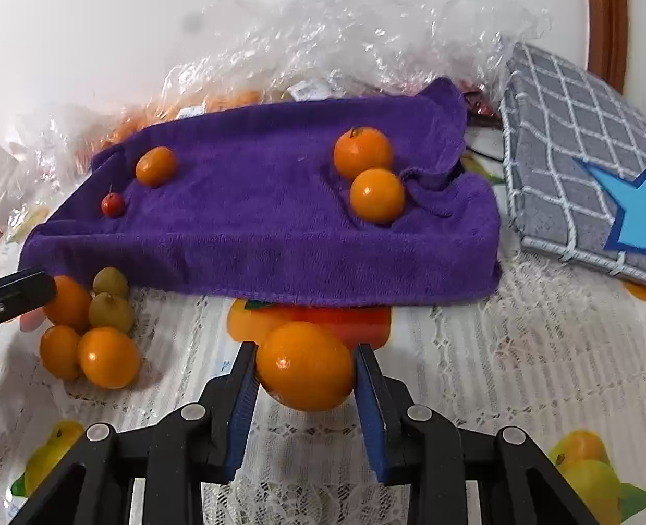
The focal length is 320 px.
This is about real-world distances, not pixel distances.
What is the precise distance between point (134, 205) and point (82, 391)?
0.180 meters

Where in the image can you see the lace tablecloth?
(483, 359)

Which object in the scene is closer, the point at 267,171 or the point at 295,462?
the point at 295,462

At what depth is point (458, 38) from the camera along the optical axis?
0.237 metres

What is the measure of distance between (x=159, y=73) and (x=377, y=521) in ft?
1.897

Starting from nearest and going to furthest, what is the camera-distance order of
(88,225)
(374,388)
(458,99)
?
1. (374,388)
2. (88,225)
3. (458,99)

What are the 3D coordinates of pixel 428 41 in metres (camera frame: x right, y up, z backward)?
(0.111, 0.226, -0.260)

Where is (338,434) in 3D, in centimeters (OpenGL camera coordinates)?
(0.7, -6.9, -11.6)

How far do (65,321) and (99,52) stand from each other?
0.503 m

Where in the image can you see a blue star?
(613, 181)

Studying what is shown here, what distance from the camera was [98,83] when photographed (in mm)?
398

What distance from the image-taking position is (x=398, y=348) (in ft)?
0.457

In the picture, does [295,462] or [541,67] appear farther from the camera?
[541,67]

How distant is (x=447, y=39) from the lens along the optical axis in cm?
24.5

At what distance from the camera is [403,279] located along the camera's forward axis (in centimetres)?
14.2

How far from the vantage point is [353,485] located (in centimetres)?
10.0

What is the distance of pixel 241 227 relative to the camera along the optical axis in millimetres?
210

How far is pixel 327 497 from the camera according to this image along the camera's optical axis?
0.319ft

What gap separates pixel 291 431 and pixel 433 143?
223 millimetres
